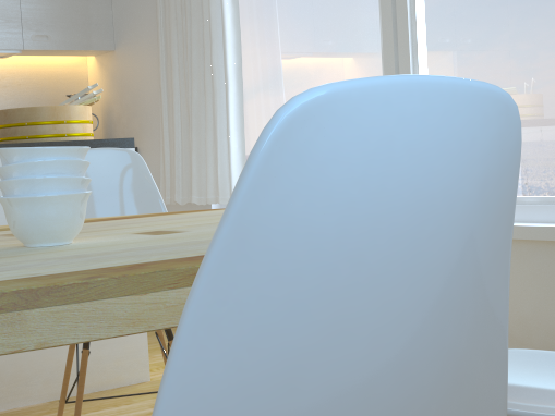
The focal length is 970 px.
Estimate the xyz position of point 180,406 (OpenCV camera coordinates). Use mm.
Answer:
(-70, 144, 694)

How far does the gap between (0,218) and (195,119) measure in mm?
1790

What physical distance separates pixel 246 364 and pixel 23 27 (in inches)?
202

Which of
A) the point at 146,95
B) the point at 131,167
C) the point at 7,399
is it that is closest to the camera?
the point at 131,167

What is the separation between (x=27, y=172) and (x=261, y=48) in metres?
3.48

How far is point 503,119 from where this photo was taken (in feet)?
2.61

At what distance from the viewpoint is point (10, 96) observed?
585cm

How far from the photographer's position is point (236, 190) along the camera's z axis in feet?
2.19

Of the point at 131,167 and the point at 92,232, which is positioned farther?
the point at 131,167

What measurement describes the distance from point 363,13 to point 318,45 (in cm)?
32

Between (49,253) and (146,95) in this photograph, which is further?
(146,95)

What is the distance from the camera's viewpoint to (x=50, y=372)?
347 cm

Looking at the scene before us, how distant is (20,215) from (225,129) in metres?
3.43

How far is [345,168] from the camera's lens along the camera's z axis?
2.29 ft

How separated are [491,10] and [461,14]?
0.14 meters

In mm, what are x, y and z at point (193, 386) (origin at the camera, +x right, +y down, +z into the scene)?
(-61, 129, 694)

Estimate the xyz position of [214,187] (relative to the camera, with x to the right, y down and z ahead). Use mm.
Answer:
(-323, -103, 4902)

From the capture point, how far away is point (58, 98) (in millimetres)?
6041

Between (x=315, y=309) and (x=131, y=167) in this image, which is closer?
(x=315, y=309)

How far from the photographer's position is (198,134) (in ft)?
16.3

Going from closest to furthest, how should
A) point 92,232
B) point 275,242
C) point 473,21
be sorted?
1. point 275,242
2. point 92,232
3. point 473,21

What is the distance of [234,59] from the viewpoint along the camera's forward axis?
189 inches

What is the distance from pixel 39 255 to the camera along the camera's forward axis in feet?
4.42
